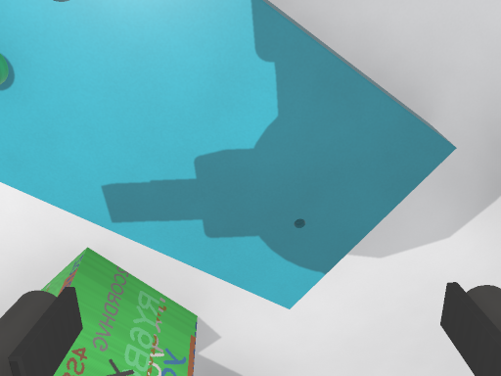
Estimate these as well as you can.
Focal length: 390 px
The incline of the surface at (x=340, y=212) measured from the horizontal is 0 deg.
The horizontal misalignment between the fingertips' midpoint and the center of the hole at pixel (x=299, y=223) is 3.2 centimetres.
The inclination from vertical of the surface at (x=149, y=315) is 0 deg.
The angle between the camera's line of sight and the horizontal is 58 deg.
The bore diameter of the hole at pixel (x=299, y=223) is 0.4 centimetres.
